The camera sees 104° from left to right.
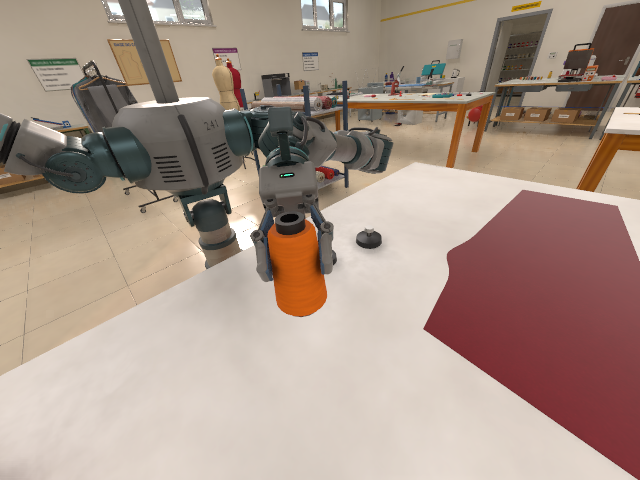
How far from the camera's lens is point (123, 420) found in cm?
38.6

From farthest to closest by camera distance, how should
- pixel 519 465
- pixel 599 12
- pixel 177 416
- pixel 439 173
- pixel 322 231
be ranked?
pixel 599 12 → pixel 439 173 → pixel 177 416 → pixel 519 465 → pixel 322 231

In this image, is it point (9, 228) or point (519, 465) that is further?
point (9, 228)

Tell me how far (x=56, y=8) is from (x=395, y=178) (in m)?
6.316

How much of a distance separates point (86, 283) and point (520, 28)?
1337.2cm

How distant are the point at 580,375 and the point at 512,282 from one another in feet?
0.681

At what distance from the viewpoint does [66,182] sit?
1.709 feet

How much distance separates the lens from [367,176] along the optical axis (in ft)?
11.818

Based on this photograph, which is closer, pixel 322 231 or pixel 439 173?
pixel 322 231

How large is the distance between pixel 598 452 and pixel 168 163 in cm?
88.1

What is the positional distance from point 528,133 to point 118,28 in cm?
791.0

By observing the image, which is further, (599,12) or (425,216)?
(599,12)

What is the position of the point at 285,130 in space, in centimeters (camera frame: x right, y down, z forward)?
(-3.5, -11.2, 25.5)

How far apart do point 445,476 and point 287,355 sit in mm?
272

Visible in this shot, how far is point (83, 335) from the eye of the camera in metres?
0.528

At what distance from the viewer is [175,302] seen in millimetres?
589

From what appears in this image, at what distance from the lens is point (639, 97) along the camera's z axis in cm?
550.9

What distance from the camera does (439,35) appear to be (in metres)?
7.711

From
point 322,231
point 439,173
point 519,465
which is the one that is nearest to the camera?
point 322,231

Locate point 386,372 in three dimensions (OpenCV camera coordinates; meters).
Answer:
(0.111, 0.221, 0.416)

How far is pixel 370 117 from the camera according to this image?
718.5cm

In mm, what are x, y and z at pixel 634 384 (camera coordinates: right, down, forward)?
(469, 216, 373)

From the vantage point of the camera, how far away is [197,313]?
55.5 centimetres
